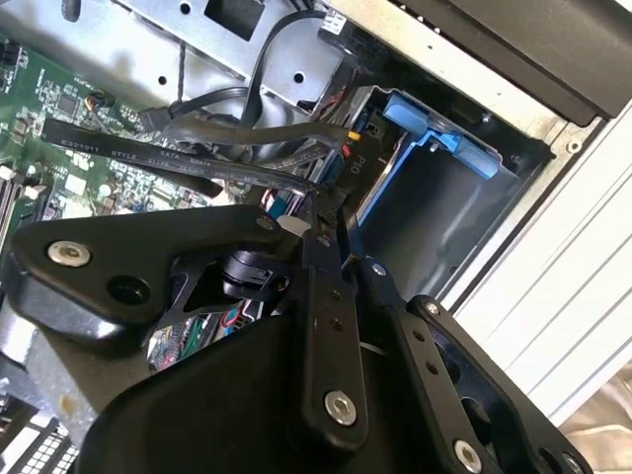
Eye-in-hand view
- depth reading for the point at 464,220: 18 cm
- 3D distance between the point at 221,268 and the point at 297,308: 3 cm
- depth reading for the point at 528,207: 14 cm
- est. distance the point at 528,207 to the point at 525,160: 2 cm
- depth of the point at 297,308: 9 cm
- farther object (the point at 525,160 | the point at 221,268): the point at 525,160
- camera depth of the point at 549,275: 34 cm
